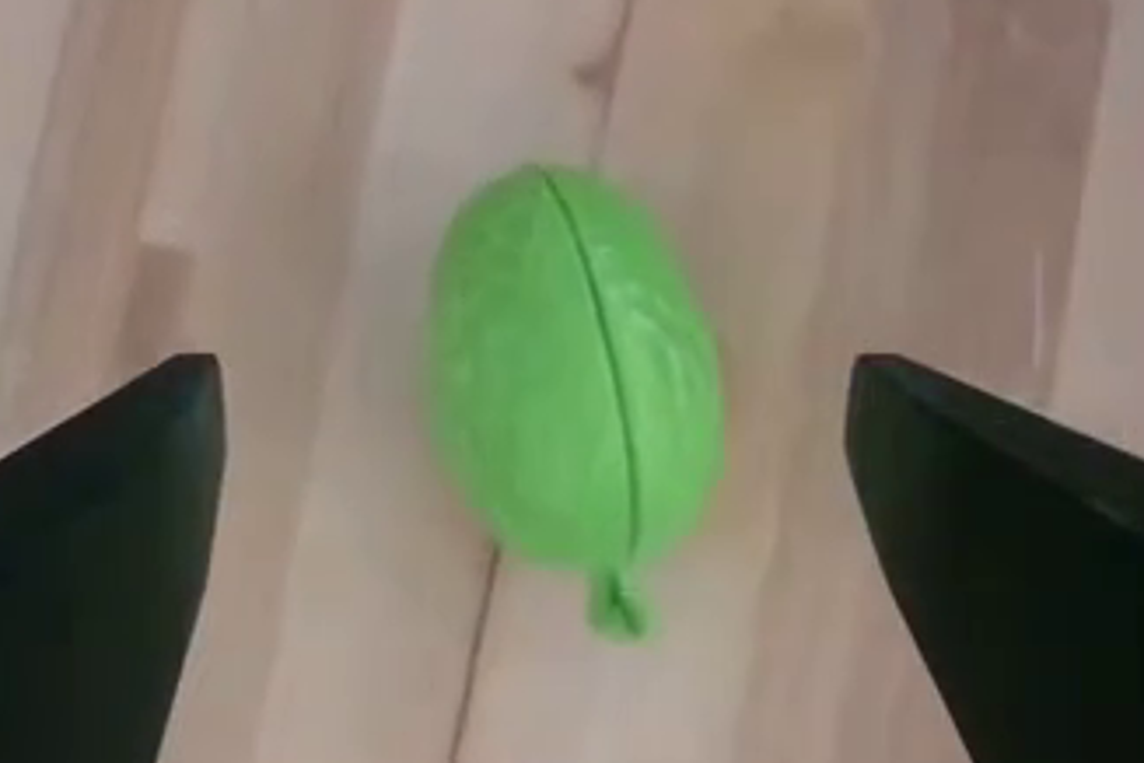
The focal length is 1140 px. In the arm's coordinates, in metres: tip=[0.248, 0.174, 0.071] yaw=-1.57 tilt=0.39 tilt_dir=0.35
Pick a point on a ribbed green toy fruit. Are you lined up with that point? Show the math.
Ribbed green toy fruit: at (578, 376)
Where the gripper would land: (570, 328)
Error right in the picture ≈ 0.001 m
Error up in the picture ≈ -0.008 m
Picture right, in the arm's axes = (cos(yaw), sin(yaw)) = (cos(-1.57), sin(-1.57)) = (0.001, -1.000)
Picture up, in the arm's axes = (-sin(yaw), cos(yaw)) = (1.000, 0.001)
Move = error right × picture right + error up × picture up = 0.001 × (0.001, -1.000) + (-0.008) × (1.000, 0.001) = (-0.008, -0.001) m
Goal = tip + move = (0.248, 0.174) + (-0.008, -0.001) = (0.240, 0.173) m
Distance to move = √((-0.008)² + (-0.001)²) = 0.008 m
Lined up (within 0.02 m)? 0.008 < 0.02, so yes
